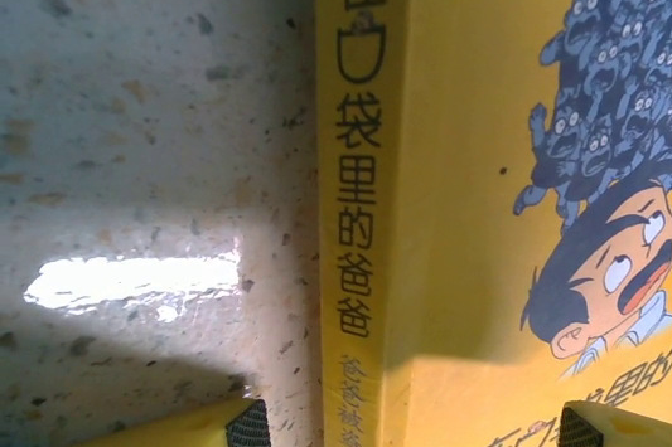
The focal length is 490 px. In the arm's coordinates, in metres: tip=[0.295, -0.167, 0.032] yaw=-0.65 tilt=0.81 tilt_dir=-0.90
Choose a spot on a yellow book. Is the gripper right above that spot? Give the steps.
Yellow book: at (504, 194)
Spot straight below the gripper: (410, 424)
Gap right in the image ≈ 0.016 m
Gap up in the image ≈ 0.046 m
Image right, in the arm's axes = (cos(yaw), sin(yaw)) = (cos(-0.65), sin(-0.65)) = (0.796, -0.605)
Image up, in the arm's axes = (-sin(yaw), cos(yaw)) = (0.605, 0.796)
Move = gap right · image right + gap up · image up = 0.016 · (0.796, -0.605) + 0.046 · (0.605, 0.796) = (0.041, 0.027) m
Goal = tip + move = (0.295, -0.167) + (0.041, 0.027) = (0.336, -0.140) m
Length of the move = √(0.041² + 0.027²) = 0.049 m
Lined up (within 0.02 m)? 0.049 ≥ 0.02, so no
